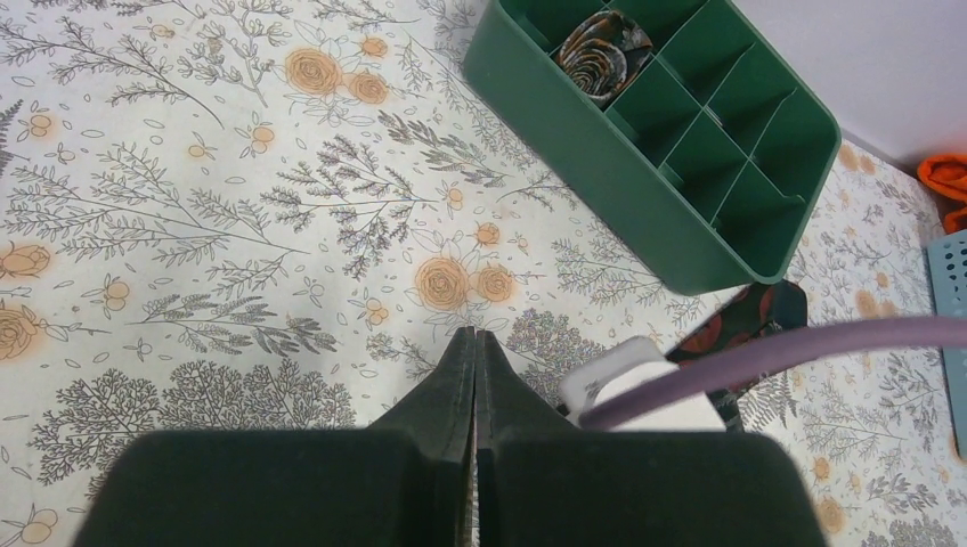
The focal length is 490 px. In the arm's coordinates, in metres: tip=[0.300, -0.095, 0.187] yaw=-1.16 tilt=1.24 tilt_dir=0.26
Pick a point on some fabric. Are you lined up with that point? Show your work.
Fabric: at (276, 205)
Spot straight below the gripper: (369, 395)
Gap right in the picture ≈ -0.070 m
Gap up in the picture ≈ 0.118 m
Picture right, in the arm's axes = (cos(yaw), sin(yaw)) = (cos(-1.16), sin(-1.16)) = (0.399, -0.917)
Picture up, in the arm's axes = (-sin(yaw), cos(yaw)) = (0.917, 0.399)
Move = gap right × picture right + gap up × picture up = -0.070 × (0.399, -0.917) + 0.118 × (0.917, 0.399) = (0.080, 0.111) m
Goal = tip + move = (0.300, -0.095) + (0.080, 0.111) = (0.380, 0.016) m
Length of the move = √(0.080² + 0.111²) = 0.137 m
Lined up (within 0.02 m)? 0.137 ≥ 0.02, so no
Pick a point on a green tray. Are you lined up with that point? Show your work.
Green tray: at (696, 164)
Spot straight below the gripper: (369, 395)
Gap right in the picture ≈ 0.273 m
Gap up in the picture ≈ 0.213 m
Picture right, in the arm's axes = (cos(yaw), sin(yaw)) = (cos(-1.16), sin(-1.16)) = (0.399, -0.917)
Picture up, in the arm's axes = (-sin(yaw), cos(yaw)) = (0.917, 0.399)
Move = gap right × picture right + gap up × picture up = 0.273 × (0.399, -0.917) + 0.213 × (0.917, 0.399) = (0.304, -0.165) m
Goal = tip + move = (0.300, -0.095) + (0.304, -0.165) = (0.604, -0.260) m
Length of the move = √(0.304² + (-0.165)²) = 0.346 m
Lined up (within 0.02 m)? 0.346 ≥ 0.02, so no
